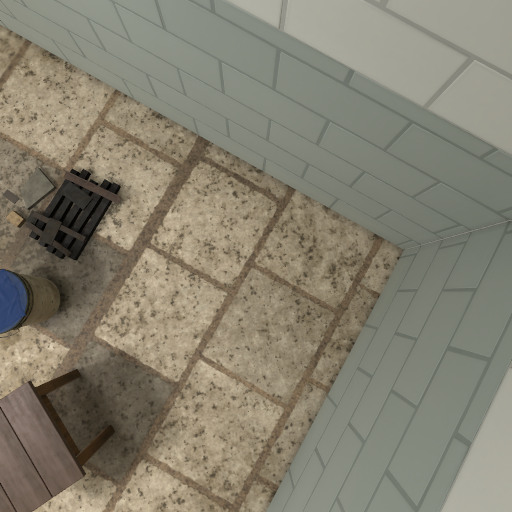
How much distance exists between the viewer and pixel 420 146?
1.182 m

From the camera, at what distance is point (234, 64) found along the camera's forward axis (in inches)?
51.66

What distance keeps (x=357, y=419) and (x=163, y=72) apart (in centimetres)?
175.5

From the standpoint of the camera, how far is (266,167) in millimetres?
2128

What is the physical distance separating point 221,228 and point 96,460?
146.0cm

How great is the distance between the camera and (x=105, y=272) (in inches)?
84.57

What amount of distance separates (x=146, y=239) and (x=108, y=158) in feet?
1.779

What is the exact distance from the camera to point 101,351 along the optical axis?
210.4cm

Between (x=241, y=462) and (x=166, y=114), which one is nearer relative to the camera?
(x=241, y=462)

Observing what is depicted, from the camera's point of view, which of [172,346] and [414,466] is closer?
[414,466]

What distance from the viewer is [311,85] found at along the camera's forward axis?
3.902 feet

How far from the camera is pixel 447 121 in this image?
3.336 ft

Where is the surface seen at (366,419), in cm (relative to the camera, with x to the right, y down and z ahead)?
(45.1, 66.7, 151.6)

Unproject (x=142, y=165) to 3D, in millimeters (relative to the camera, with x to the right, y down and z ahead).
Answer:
(-677, -539, 2215)

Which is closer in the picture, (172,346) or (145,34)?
(145,34)

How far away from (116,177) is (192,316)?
0.938m

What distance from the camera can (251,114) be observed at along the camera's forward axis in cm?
160.6

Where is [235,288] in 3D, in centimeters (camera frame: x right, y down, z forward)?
(-11.9, 18.8, 215.4)

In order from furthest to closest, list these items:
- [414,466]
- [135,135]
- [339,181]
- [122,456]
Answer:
[135,135], [122,456], [339,181], [414,466]

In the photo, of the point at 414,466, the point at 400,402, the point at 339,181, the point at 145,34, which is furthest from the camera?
the point at 339,181

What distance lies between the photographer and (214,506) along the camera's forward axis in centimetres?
203.4

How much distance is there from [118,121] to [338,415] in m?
2.052

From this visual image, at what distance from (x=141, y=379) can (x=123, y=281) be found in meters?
0.564
